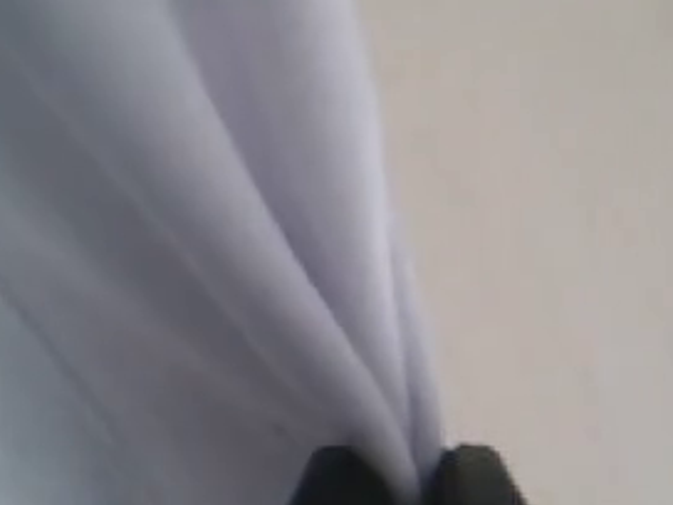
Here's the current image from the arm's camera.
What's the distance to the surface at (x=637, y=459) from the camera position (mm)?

310 mm

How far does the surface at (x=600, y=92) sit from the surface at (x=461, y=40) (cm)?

4 cm

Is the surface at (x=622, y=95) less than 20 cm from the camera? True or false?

false

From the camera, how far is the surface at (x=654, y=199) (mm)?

314 mm

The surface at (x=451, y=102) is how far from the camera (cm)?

29 cm

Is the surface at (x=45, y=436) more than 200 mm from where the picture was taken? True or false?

true

